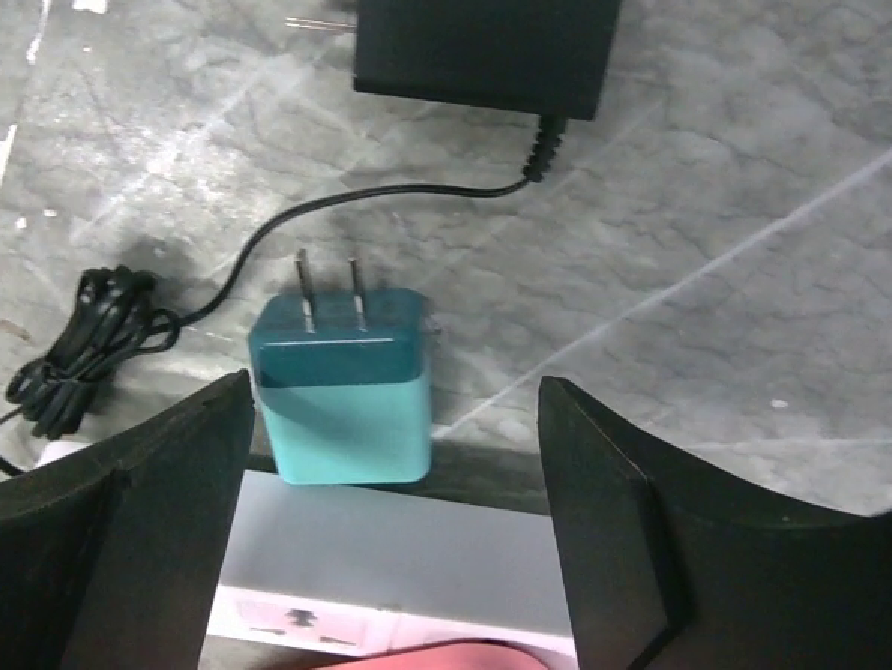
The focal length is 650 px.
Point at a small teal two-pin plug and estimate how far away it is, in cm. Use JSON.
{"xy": [341, 391], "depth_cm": 15.3}
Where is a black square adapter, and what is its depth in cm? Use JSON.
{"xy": [493, 26], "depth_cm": 11.9}
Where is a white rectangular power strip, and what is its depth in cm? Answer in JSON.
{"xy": [374, 565], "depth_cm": 16.3}
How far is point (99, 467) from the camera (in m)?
0.09
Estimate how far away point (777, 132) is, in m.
0.15
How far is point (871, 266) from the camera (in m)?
0.16
